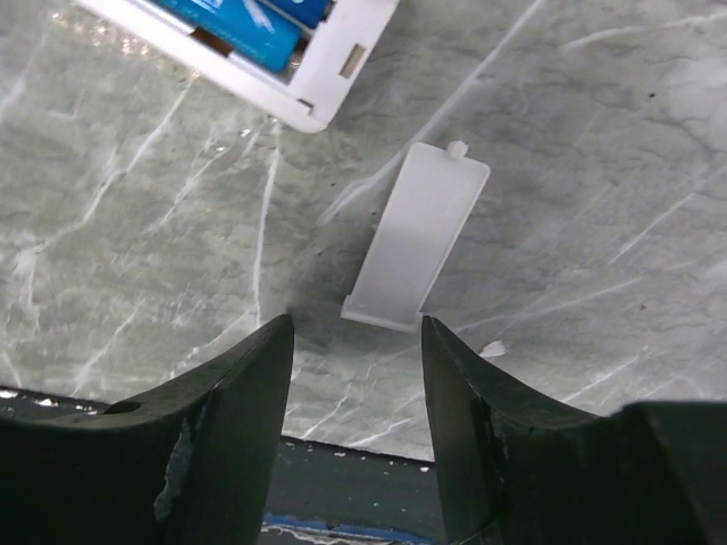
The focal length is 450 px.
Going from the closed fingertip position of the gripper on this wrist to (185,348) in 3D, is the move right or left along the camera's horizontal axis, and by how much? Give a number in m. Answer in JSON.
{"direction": "left", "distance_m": 0.061}

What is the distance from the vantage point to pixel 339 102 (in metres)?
0.096

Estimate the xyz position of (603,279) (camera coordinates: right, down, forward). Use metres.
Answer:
(0.078, 0.003, 0.149)

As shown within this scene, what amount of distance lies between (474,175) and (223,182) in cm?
7.0

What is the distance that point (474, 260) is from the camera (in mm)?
142

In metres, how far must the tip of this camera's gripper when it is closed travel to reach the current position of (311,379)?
0.036

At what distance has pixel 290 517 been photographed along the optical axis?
223mm

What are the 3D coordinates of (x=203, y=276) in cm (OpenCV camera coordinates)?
(-5.3, 0.2, 14.1)

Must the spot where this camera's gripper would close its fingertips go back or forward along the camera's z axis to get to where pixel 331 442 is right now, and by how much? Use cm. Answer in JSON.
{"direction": "forward", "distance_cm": 4.4}

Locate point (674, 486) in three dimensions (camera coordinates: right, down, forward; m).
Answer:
(0.020, 0.015, 0.030)

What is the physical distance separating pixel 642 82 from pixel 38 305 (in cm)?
19.1

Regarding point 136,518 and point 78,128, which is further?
point 78,128

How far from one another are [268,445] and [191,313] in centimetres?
5.9

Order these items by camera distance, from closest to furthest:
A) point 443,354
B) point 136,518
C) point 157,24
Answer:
point 136,518 → point 157,24 → point 443,354

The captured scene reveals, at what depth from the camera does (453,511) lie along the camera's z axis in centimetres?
9.0

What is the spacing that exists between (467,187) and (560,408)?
71 millimetres

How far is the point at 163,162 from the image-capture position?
119mm

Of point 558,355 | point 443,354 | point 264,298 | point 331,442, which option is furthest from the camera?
point 331,442

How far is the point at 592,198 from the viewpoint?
13.1cm

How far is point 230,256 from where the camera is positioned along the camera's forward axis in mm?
137

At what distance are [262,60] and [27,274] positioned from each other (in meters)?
0.107

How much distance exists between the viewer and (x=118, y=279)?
0.460 ft

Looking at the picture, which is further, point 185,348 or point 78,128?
point 185,348

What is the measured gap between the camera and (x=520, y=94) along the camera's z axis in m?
0.114

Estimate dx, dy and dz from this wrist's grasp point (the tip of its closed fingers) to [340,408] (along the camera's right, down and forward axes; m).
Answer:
(-0.008, 0.037, 0.031)

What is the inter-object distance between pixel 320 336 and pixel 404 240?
4.8 centimetres

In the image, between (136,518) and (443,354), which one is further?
(443,354)
